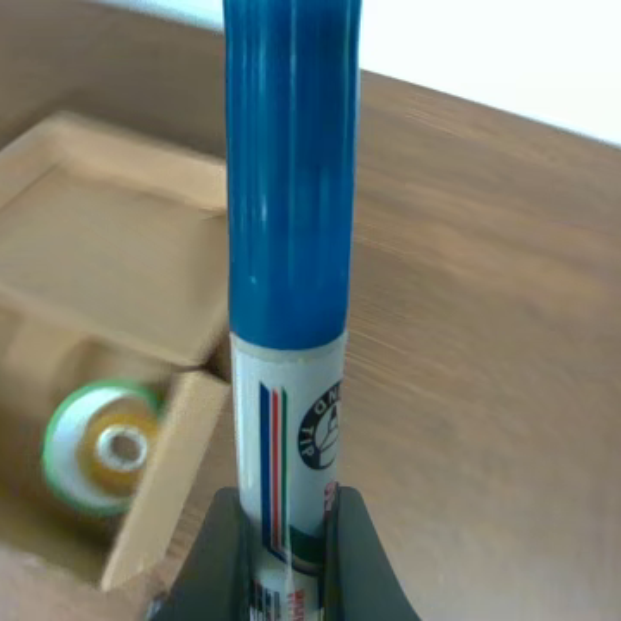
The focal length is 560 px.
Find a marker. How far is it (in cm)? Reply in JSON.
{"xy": [292, 71], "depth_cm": 6.0}
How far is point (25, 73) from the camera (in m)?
0.520
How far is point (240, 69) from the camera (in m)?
0.062
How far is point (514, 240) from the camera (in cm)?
43.1
